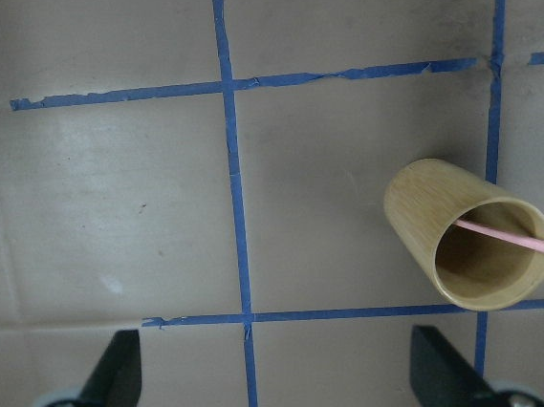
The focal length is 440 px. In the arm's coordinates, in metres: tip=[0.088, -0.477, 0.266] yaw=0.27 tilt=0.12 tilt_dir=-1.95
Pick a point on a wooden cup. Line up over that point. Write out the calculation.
Wooden cup: at (481, 272)
Spot straight below the gripper: (273, 184)
Error right in the image ≈ 0.162 m
Error up in the image ≈ -0.053 m
Image right, in the arm's axes = (cos(yaw), sin(yaw)) = (cos(0.27), sin(0.27)) = (0.964, 0.267)
Image up, in the arm's axes = (-sin(yaw), cos(yaw)) = (-0.267, 0.964)
Move = error right × image right + error up × image up = 0.162 × (0.964, 0.267) + (-0.053) × (-0.267, 0.964) = (0.170, -0.008) m
New position = tip + move = (0.088, -0.477) + (0.170, -0.008) = (0.258, -0.485) m
Distance to move = √(0.170² + (-0.008)²) = 0.170 m
Lined up to begin with (within 0.02 m)? 0.170 ≥ 0.02, so no
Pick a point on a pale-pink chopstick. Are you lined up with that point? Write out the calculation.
Pale-pink chopstick: at (521, 240)
Spot straight below the gripper: (273, 184)
Error right in the image ≈ 0.171 m
Error up in the image ≈ -0.016 m
Image right, in the arm's axes = (cos(yaw), sin(yaw)) = (cos(0.27), sin(0.27)) = (0.964, 0.267)
Image up, in the arm's axes = (-sin(yaw), cos(yaw)) = (-0.267, 0.964)
Move = error right × image right + error up × image up = 0.171 × (0.964, 0.267) + (-0.016) × (-0.267, 0.964) = (0.169, 0.030) m
New position = tip + move = (0.088, -0.477) + (0.169, 0.030) = (0.257, -0.447) m
Distance to move = √(0.169² + 0.030²) = 0.172 m
Lined up (within 0.02 m)? 0.172 ≥ 0.02, so no
